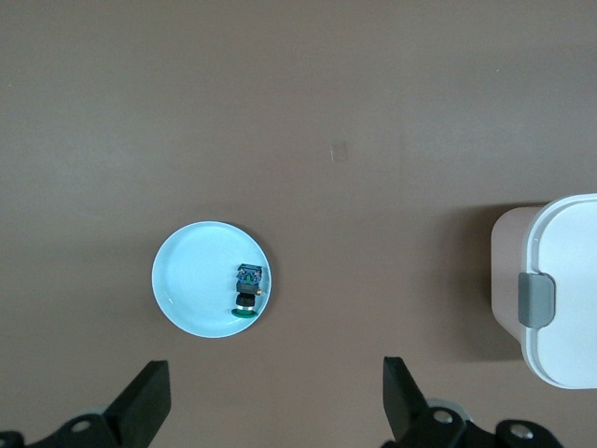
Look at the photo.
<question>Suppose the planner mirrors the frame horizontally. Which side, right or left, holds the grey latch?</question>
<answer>left</answer>
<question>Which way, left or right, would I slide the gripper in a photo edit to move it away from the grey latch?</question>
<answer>left</answer>
